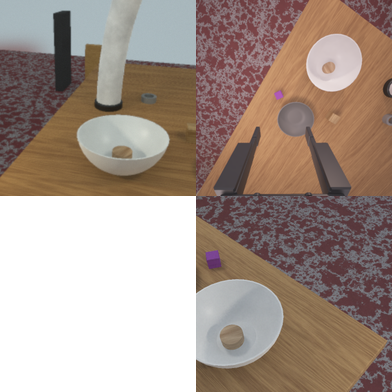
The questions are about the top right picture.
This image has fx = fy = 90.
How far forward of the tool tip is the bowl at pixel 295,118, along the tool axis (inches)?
10.2 in along the approach axis.

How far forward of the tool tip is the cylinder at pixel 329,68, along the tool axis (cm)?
28.4 cm in the pointing direction.

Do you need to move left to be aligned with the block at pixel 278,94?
Yes

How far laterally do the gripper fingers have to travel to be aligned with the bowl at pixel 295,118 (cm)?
Just about 5.8 cm right.

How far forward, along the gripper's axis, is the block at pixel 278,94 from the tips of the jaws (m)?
The block at pixel 278,94 is 0.261 m ahead.

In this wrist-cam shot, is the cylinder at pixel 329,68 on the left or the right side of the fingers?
Going by the photo, right.

